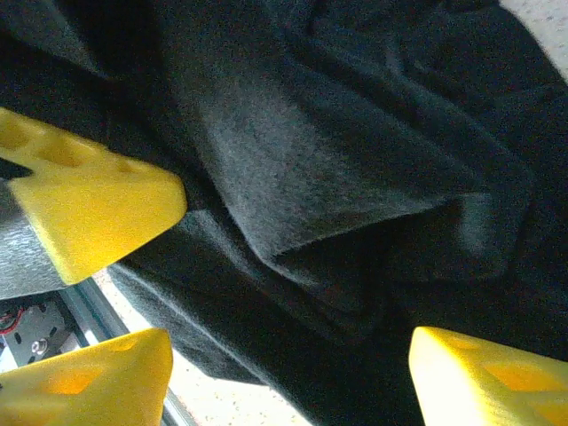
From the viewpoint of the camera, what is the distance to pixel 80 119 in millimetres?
95

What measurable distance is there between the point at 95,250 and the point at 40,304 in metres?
0.35

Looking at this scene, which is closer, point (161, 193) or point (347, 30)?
point (161, 193)

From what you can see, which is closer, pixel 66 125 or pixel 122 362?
pixel 122 362

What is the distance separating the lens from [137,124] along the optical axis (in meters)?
0.10

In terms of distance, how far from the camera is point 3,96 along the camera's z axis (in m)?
0.09

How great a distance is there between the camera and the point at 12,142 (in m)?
0.08

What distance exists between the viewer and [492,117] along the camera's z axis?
0.669 ft

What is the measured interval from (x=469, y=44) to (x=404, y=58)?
0.138ft

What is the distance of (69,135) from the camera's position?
0.09 m

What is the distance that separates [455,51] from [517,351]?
22.1 cm

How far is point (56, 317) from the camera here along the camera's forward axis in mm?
341

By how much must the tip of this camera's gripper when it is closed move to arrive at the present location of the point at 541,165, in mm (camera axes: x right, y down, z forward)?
(140, -63, 96)

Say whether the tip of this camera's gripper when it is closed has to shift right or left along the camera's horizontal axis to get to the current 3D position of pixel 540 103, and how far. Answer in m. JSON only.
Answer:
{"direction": "right", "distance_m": 0.148}

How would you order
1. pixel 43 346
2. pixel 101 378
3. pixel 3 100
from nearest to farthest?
pixel 101 378 < pixel 3 100 < pixel 43 346

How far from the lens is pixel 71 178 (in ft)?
0.26

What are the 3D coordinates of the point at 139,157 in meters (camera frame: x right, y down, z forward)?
(-0.040, -0.016, 0.096)

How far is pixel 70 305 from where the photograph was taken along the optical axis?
34.8 cm

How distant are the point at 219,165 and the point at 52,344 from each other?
355 mm

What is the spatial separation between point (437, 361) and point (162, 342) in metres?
0.07

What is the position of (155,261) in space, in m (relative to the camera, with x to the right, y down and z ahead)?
(-0.046, 0.016, 0.122)

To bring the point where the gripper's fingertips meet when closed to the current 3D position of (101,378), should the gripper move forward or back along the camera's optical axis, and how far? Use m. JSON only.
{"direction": "back", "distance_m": 0.027}

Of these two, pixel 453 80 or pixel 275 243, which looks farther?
pixel 453 80

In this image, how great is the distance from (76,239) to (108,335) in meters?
0.28

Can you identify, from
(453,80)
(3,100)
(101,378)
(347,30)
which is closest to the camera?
(101,378)

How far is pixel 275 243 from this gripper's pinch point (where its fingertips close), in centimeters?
2.8

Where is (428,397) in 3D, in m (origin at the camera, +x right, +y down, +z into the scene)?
(0.035, 0.044, 0.083)
